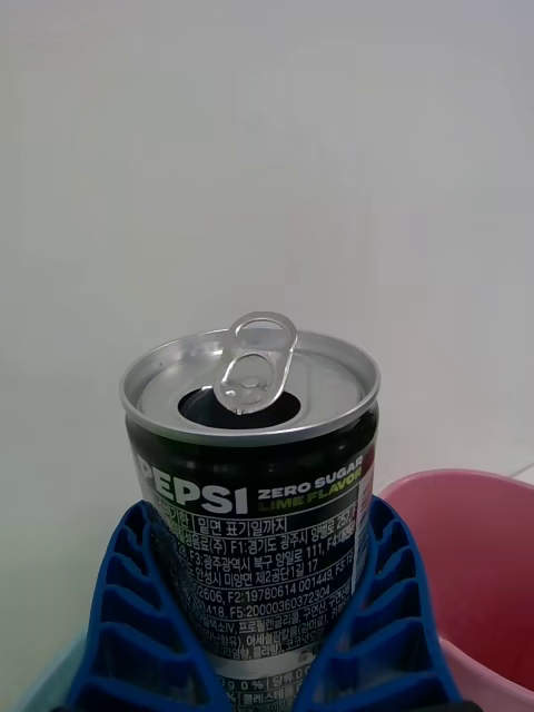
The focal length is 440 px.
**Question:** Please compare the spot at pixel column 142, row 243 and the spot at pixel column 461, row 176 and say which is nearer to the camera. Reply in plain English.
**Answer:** Looking at the spot at pixel column 142, row 243 and the spot at pixel column 461, row 176, what sits nearer the lens is the spot at pixel column 142, row 243.

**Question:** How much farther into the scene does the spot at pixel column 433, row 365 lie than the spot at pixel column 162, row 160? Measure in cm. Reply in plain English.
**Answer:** The distance from the camera to the spot at pixel column 433, row 365 exceeds that to the spot at pixel column 162, row 160 by 20.1 cm.

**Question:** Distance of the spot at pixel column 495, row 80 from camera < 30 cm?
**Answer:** Nope.

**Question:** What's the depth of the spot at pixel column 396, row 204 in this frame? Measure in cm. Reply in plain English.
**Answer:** The photo places the spot at pixel column 396, row 204 at a depth of 36.3 cm.

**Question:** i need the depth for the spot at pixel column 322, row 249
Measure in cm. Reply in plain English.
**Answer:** The spot at pixel column 322, row 249 lies at roughly 33.6 cm from the camera.

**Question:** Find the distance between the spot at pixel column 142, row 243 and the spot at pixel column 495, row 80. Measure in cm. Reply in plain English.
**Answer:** The spot at pixel column 495, row 80 lies at a distance from the spot at pixel column 142, row 243 of about 34.9 cm.

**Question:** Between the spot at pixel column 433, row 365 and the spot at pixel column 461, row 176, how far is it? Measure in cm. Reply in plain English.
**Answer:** A string stretched from the spot at pixel column 461, row 176 to the spot at pixel column 433, row 365 would measure 18.5 cm.

